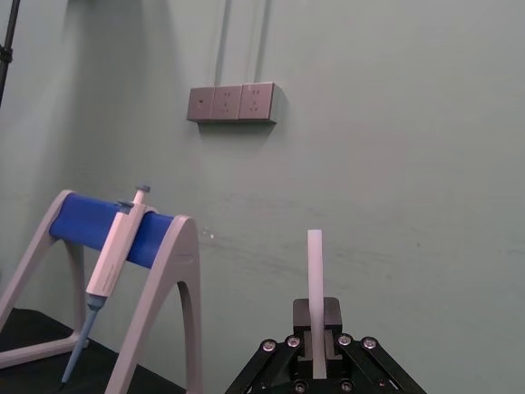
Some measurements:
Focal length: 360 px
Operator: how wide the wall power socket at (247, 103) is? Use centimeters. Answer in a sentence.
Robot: That'd be about 8.9 cm.
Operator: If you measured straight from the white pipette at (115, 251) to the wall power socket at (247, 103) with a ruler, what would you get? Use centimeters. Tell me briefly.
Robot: Just about 50.3 cm.
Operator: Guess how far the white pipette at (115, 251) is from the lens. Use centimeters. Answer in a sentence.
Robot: It's roughly 44.3 cm from the lens.
